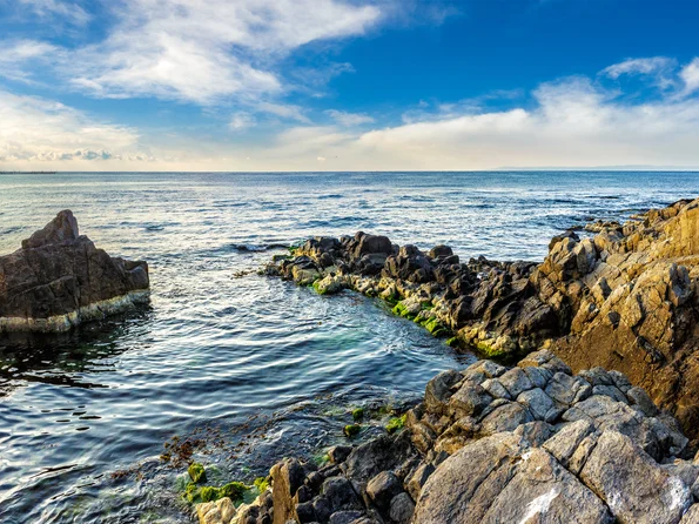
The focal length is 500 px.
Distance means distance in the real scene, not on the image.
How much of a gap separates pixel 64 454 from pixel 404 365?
14501 millimetres

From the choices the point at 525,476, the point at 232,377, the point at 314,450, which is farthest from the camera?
the point at 232,377

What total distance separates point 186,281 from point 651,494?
3910 cm

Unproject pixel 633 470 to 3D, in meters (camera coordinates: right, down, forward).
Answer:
(4.29, 3.15, 7.51)

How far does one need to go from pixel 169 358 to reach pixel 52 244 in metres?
12.8

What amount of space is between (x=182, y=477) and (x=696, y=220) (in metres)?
23.5

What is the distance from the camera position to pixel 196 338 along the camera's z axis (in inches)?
1101

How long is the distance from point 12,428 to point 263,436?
9395mm

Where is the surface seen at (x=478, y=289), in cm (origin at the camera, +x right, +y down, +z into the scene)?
(784, 168, 3019)

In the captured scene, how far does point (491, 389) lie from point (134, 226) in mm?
71416

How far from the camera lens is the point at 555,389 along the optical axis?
14.9m

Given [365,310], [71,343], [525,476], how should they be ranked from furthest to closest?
[365,310]
[71,343]
[525,476]

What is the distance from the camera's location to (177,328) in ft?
97.4

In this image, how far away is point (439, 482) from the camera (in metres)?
8.48

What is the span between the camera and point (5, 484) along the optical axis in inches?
591

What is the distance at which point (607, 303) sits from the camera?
2049 cm

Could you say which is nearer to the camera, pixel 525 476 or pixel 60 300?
pixel 525 476

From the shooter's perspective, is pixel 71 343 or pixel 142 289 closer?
pixel 71 343

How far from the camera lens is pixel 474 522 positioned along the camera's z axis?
7.76 meters

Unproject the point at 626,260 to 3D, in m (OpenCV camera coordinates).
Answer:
(13.83, -0.08, 24.81)

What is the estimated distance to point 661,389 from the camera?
17.0 meters

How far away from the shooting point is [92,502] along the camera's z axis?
14.2 metres

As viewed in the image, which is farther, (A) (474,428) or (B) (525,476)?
(A) (474,428)
